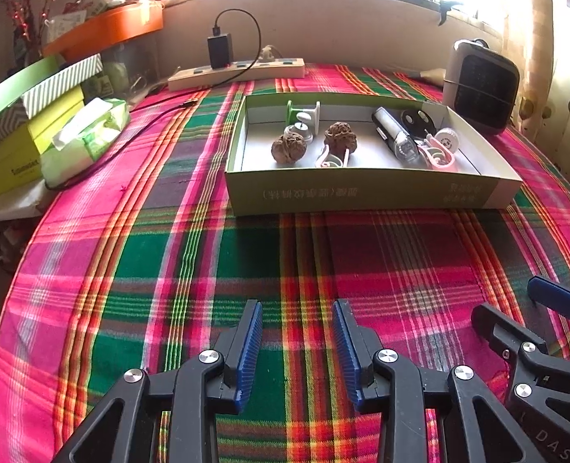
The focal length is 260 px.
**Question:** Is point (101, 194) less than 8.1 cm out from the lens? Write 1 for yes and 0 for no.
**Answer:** 0

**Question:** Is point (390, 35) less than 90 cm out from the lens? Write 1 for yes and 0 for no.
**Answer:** 1

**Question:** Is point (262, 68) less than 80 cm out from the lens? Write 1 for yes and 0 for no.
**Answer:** 1

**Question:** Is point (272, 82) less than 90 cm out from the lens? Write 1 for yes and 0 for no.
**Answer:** 1

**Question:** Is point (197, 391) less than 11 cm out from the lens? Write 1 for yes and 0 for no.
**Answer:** 1

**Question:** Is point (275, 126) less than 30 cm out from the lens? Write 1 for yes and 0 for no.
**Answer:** 1

